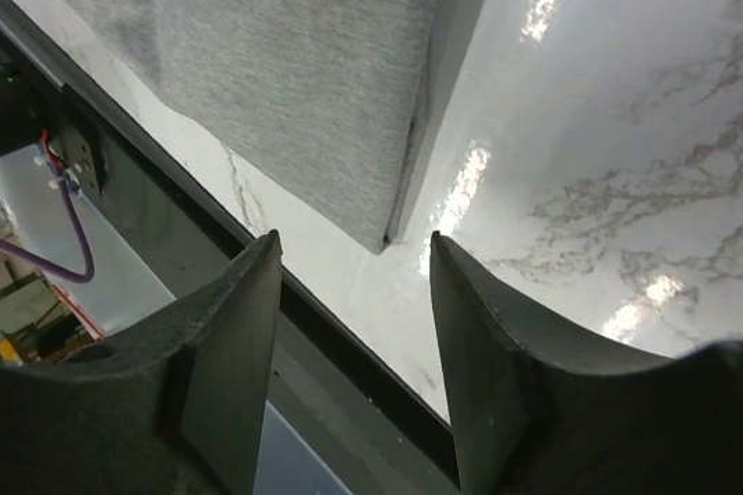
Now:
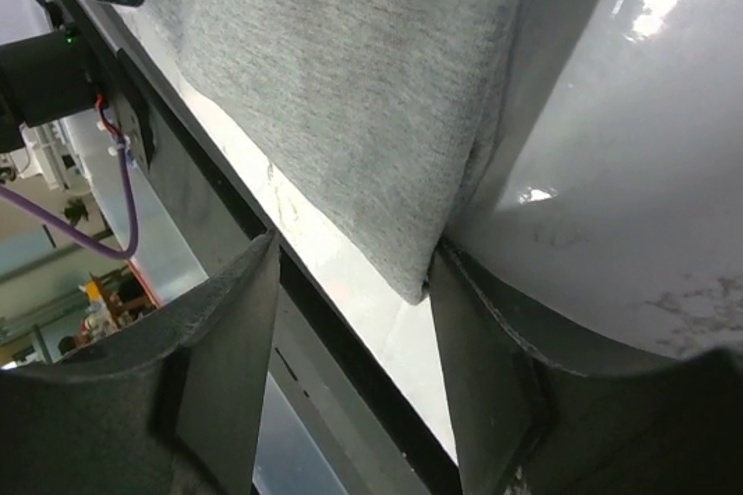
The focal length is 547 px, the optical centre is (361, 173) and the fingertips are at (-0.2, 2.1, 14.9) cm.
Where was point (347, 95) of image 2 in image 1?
[316, 98]
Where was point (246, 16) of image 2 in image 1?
[233, 47]
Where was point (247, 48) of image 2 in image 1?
[231, 71]
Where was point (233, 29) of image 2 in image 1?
[220, 58]
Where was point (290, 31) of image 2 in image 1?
[272, 55]
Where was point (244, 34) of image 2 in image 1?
[230, 60]
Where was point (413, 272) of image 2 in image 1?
[378, 223]
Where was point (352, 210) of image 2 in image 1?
[322, 188]
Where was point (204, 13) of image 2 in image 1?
[191, 47]
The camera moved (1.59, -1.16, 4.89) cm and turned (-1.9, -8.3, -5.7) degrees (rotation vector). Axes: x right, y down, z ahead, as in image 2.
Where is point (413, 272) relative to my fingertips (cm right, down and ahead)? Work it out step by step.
In image 1: (378, 223)
Lens distortion: small
With the camera's turn undone = (378, 223) rotated by (1.9, 8.3, 5.7) degrees = (454, 211)
Parallax in y = 211 - 272 = -61 px
Pixels from centre = 211 - 173 = 38 px
Depth = (focal length * move down - pixels from centre * move ahead) / parallax = (547 * (-1.16) - 38 * 4.89) / (-61) = (-634.52 - 185.82) / (-61) = -820.34 / (-61) = 13.4 cm
Right of the camera = (x - centre x) * depth / focal length = (413 - 361) * 13.4 / 547 = 1.3 cm
Down from the camera = (y - centre y) * depth / focal length = (272 - 173) * 13.4 / 547 = 2.4 cm
From the fingertips = (right, down, depth) - fingertips = (1.3, 2.4, 13.4) - (-0.2, 2.1, 14.9) = (1.5, 0.3, -1.5) cm
Between the fingers? yes
